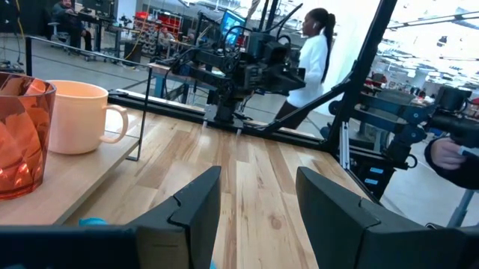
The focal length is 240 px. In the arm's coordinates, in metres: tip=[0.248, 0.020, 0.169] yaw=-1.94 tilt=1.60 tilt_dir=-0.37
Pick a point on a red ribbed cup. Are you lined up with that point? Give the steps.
Red ribbed cup: at (18, 138)
Going straight down, the gripper lands: below the picture
Gap right in the picture ≈ -0.212 m
Gap up in the picture ≈ 0.118 m
Picture right, in the arm's axes = (cos(yaw), sin(yaw)) = (cos(-1.94), sin(-1.94)) = (-0.361, -0.933)
Picture up, in the arm's axes = (-sin(yaw), cos(yaw)) = (0.933, -0.361)
Move = gap right · picture right + gap up · picture up = -0.212 · (-0.361, -0.933) + 0.118 · (0.933, -0.361) = (0.187, 0.155) m
Goal = tip + move = (0.248, 0.020) + (0.187, 0.155) = (0.435, 0.175) m
Distance to move = √(0.187² + 0.155²) = 0.243 m
Lined up (within 0.02 m)? 0.243 ≥ 0.02, so no
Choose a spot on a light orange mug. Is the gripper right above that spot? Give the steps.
Light orange mug: at (75, 116)
Going straight down, the gripper lands: below the picture
Gap right in the picture ≈ -0.217 m
Gap up in the picture ≈ 0.210 m
Picture right, in the arm's axes = (cos(yaw), sin(yaw)) = (cos(-1.94), sin(-1.94)) = (-0.361, -0.933)
Picture up, in the arm's axes = (-sin(yaw), cos(yaw)) = (0.933, -0.361)
Move = gap right · picture right + gap up · picture up = -0.217 · (-0.361, -0.933) + 0.210 · (0.933, -0.361) = (0.274, 0.127) m
Goal = tip + move = (0.248, 0.020) + (0.274, 0.127) = (0.522, 0.147) m
Distance to move = √(0.274² + 0.127²) = 0.302 m
Lined up (within 0.02 m)? 0.302 ≥ 0.02, so no
